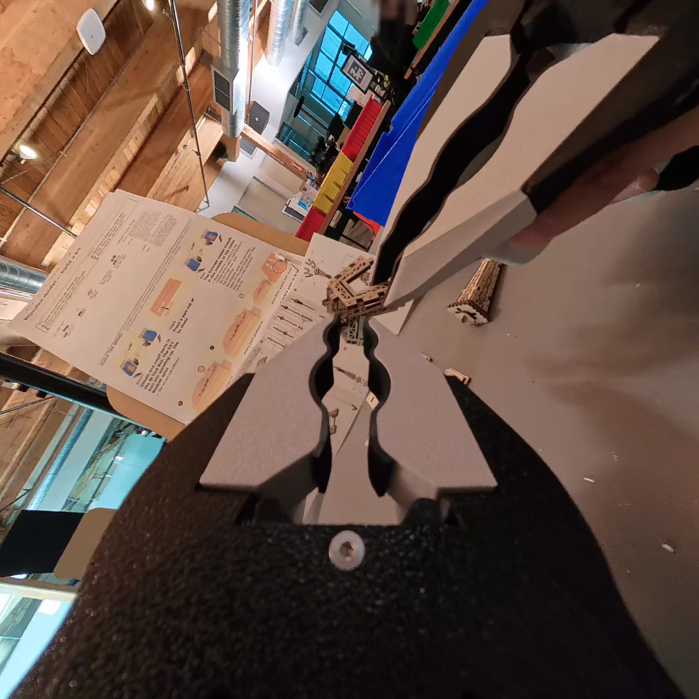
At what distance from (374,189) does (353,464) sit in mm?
445

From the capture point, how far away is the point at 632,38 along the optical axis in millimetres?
76

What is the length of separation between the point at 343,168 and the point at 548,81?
2051 millimetres

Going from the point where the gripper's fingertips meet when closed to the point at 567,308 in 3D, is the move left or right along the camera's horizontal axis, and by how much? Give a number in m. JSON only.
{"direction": "right", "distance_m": 0.137}

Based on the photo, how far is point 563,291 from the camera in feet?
0.632

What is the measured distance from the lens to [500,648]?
0.040 metres

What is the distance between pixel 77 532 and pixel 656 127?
2120 mm

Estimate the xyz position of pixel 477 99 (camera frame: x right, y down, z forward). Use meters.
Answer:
(0.047, -0.092, 0.108)

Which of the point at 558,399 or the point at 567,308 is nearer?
the point at 558,399

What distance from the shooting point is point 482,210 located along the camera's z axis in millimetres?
97

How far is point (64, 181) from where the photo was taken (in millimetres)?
3336

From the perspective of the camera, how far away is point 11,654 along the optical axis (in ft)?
12.376

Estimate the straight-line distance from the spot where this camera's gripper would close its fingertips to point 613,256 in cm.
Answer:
16.4

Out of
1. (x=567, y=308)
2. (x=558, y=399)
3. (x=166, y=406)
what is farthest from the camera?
(x=166, y=406)

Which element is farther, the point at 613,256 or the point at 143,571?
the point at 613,256

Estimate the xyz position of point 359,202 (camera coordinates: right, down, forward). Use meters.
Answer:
(0.019, -0.272, 0.544)

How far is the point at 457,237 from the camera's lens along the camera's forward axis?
0.105 meters

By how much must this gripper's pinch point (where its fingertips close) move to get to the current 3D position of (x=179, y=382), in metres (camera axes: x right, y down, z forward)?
(-0.236, 0.060, 0.254)

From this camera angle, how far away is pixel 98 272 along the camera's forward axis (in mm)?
469

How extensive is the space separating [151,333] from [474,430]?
0.475m

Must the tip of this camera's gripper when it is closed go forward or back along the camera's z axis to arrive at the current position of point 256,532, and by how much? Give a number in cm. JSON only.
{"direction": "back", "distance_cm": 10.0}

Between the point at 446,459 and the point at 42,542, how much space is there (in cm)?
205.9

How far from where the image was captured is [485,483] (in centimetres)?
6.5

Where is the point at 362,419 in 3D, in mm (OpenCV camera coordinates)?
(16, 82, 343)

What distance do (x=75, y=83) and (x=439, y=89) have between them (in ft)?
15.912

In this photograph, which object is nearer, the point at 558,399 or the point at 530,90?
the point at 530,90

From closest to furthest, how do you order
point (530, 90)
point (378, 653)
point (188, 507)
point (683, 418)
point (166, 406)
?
point (378, 653) < point (188, 507) < point (530, 90) < point (683, 418) < point (166, 406)
